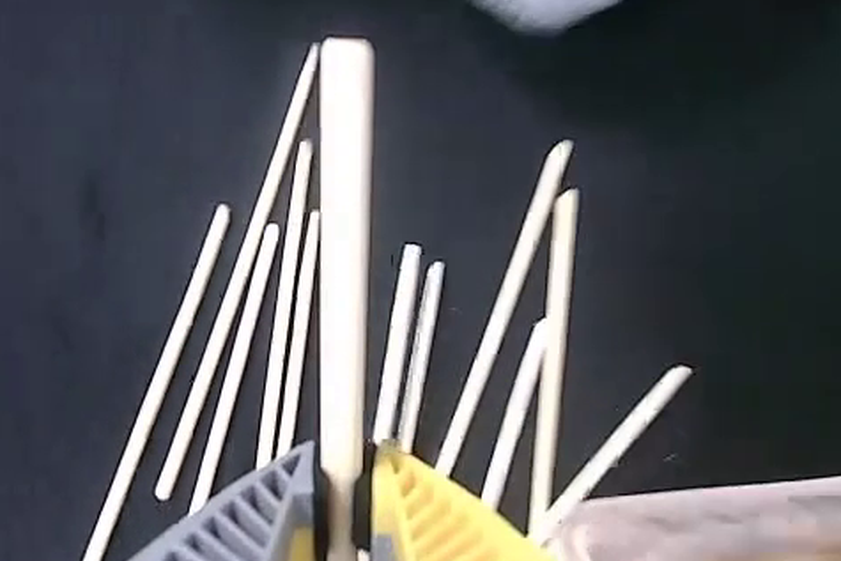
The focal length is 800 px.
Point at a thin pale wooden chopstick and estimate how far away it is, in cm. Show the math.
Position in the image: (216, 344)
Endpoints: (161, 497), (318, 50)
Span in pixels = √((318 - 161)² + (497 - 50)²) = 474 px
Real span ≈ 20.6 cm
Depth = focal length × real span / span in pixels = 800 × 20.6 / 474 = 34.8 cm
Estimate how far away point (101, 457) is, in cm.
33.4
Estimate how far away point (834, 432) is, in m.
0.315
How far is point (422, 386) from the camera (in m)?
0.328
